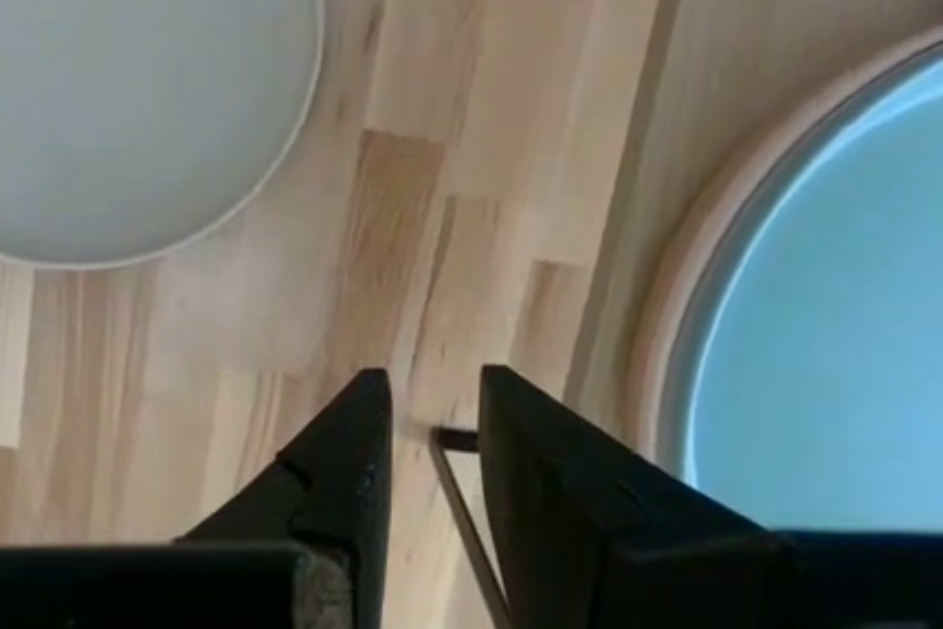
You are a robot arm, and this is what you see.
Along the approach direction, how far must the gripper still advance to reach the pale teal plate located at <884, 319>, in cm? Digits only. Answer: 7.0
what sideways move puts the gripper in line with the pale teal plate located at <884, 319>, in cm? Answer: 12.1 to the right
